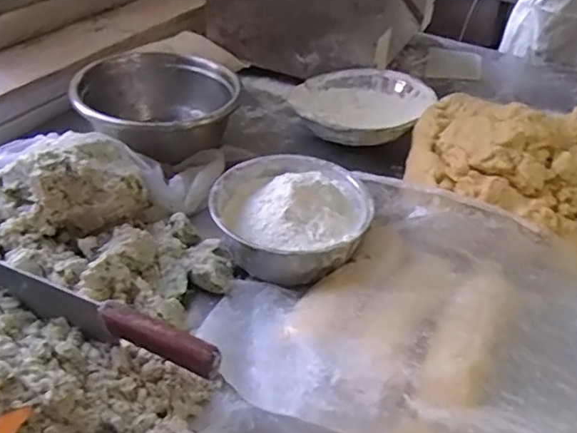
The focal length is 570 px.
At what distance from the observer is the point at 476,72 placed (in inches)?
46.12

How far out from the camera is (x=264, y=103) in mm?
1019

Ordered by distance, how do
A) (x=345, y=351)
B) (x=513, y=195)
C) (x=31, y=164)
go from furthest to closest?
(x=513, y=195)
(x=31, y=164)
(x=345, y=351)

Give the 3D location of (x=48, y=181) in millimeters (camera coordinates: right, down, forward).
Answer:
(-262, -38, 622)

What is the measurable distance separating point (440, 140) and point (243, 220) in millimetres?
296

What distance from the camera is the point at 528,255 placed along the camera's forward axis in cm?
68.4

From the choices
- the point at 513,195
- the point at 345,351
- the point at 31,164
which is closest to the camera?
the point at 345,351

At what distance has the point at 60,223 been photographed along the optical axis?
0.651 metres

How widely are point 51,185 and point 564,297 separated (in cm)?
60.3

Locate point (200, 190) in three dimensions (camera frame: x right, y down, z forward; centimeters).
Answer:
(-12.2, -3.5, 78.3)

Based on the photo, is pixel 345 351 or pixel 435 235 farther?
pixel 435 235

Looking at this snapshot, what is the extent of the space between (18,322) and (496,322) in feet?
1.629

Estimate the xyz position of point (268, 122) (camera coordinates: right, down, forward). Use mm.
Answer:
(-35, -166, 1000)

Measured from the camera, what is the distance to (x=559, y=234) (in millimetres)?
695

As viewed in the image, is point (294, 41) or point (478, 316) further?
point (294, 41)

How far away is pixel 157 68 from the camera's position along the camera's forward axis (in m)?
0.939

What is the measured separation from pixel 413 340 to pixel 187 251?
0.281m

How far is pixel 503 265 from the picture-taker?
672 millimetres

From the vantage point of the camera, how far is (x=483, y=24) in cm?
212.8

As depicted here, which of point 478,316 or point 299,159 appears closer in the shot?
point 478,316

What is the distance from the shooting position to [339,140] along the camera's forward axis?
0.860 metres

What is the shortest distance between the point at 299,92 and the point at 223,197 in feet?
1.138

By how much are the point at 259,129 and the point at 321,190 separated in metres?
0.290
